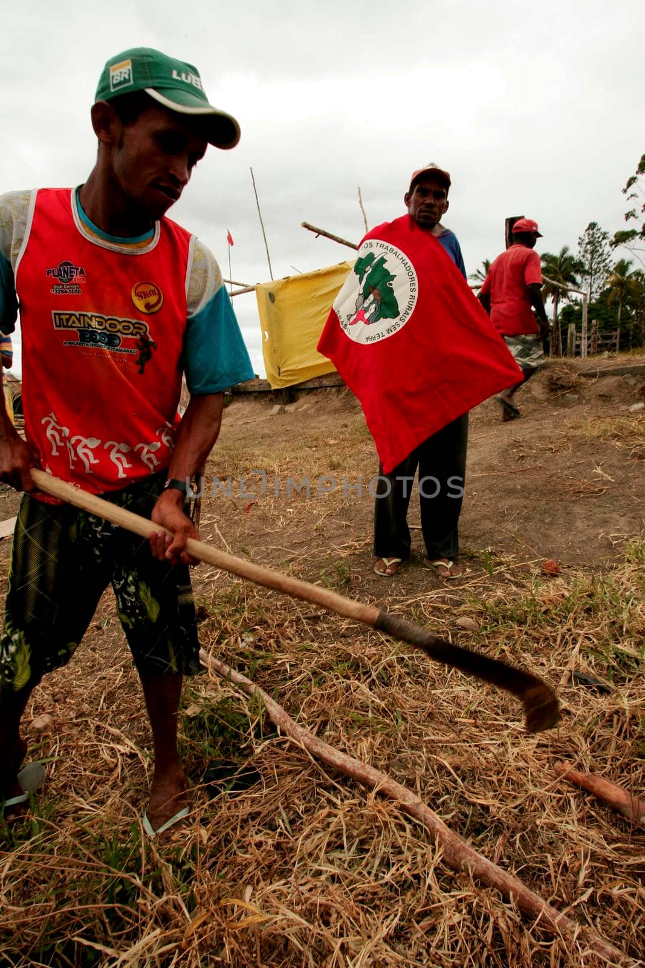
the black trousers located at <432, 495> how wide
(Unit: feet) Format: JSON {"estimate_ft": 1.2}
The length of the green baseball cap located at <166, 89> is what, in feet? Format: JSON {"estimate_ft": 0.9}
Camera-to-green baseball cap located at <166, 89> range, in feet? Format: JSON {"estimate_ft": 3.9}
Estimate the distance between the camera and the black trousers located at <432, 495>. (Unit: feet) Format: JSON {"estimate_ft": 8.6}
